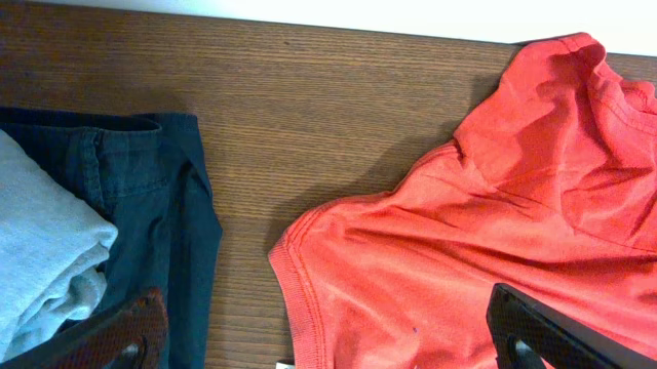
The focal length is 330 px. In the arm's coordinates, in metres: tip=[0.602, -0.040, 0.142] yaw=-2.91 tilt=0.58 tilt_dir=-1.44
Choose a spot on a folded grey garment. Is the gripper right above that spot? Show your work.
Folded grey garment: at (41, 255)
Going straight down, the gripper lands at: (313, 257)
Error right in the image ~ -0.127 m
Error up in the image ~ 0.006 m
Image right, in the arm's axes = (cos(yaw), sin(yaw)) = (cos(-2.91), sin(-2.91)) = (-0.973, -0.230)
Image up, in the arm's axes = (-sin(yaw), cos(yaw)) = (0.230, -0.973)
Move = error right * image right + error up * image up = -0.127 * (-0.973, -0.230) + 0.006 * (0.230, -0.973) = (0.125, 0.023) m
Target = tip + move = (0.602, -0.040) + (0.125, 0.023) = (0.727, -0.017) m
Length of the move = sqrt(0.125**2 + 0.023**2) = 0.127 m
Lined up (within 0.02 m)? 0.127 >= 0.02, so no
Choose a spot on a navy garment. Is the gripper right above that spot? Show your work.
Navy garment: at (164, 205)
Going straight down, the gripper lands at: (313, 257)
Error right in the image ~ -0.097 m
Error up in the image ~ 0.033 m
Image right, in the arm's axes = (cos(yaw), sin(yaw)) = (cos(-2.91), sin(-2.91)) = (-0.973, -0.230)
Image up, in the arm's axes = (-sin(yaw), cos(yaw)) = (0.230, -0.973)
Move = error right * image right + error up * image up = -0.097 * (-0.973, -0.230) + 0.033 * (0.230, -0.973) = (0.102, -0.010) m
Target = tip + move = (0.602, -0.040) + (0.102, -0.010) = (0.704, -0.050) m
Length of the move = sqrt(0.102**2 + (-0.010)**2) = 0.102 m
Lined up (within 0.02 m)? 0.102 >= 0.02, so no
